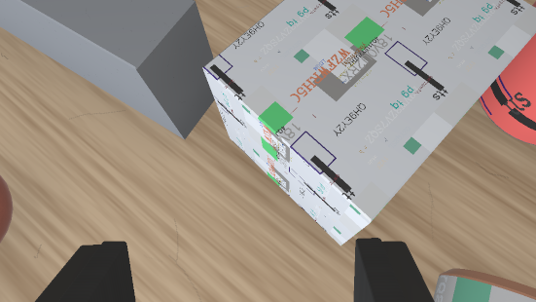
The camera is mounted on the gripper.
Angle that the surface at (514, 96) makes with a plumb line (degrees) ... 0
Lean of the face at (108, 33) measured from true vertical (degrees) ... 90
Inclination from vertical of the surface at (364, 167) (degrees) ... 90
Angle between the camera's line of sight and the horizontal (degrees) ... 71
